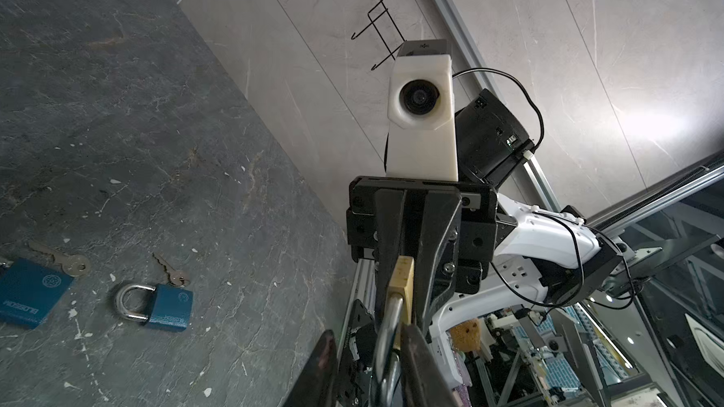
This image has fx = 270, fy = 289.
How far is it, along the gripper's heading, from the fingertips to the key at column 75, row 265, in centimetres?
About 12.0 centimetres.
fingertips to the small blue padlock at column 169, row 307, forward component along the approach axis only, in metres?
About 0.129 metres.
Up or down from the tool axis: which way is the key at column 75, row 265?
Down.
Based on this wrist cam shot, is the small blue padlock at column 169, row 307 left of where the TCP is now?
Yes.
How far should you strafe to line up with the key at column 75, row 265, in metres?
Left: 0.247 metres.
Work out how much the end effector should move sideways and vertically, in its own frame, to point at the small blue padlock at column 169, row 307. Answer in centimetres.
Left: 19.2 centimetres, down: 12.4 centimetres.
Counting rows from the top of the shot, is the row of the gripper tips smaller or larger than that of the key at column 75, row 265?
Larger.
